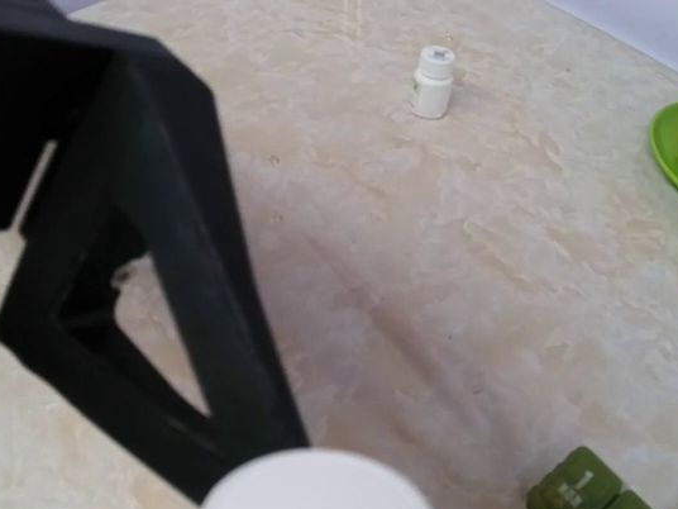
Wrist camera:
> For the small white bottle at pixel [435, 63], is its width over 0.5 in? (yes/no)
Yes.
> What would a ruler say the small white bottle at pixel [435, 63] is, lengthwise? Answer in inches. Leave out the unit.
2.2
